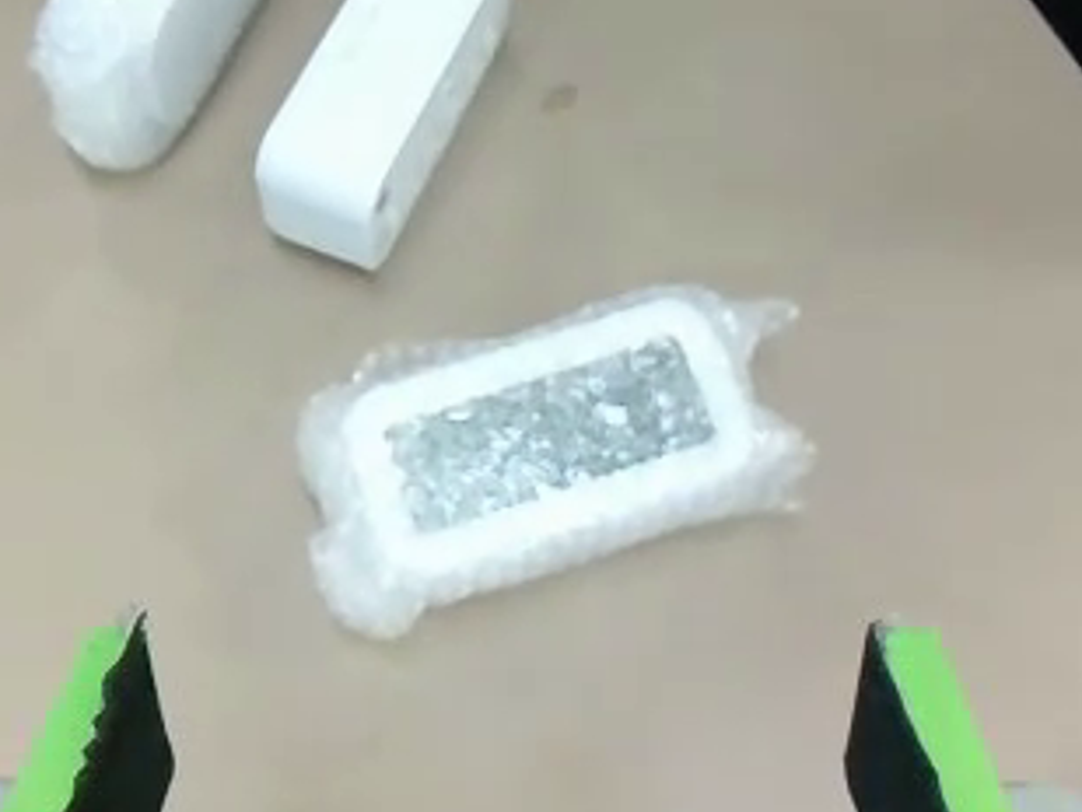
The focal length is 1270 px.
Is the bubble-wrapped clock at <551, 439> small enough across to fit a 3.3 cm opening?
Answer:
No.
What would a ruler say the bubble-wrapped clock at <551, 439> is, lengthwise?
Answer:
15.4 cm.
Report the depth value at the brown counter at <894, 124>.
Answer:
53.7 cm.
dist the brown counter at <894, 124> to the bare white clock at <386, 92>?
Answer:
23.4 cm.
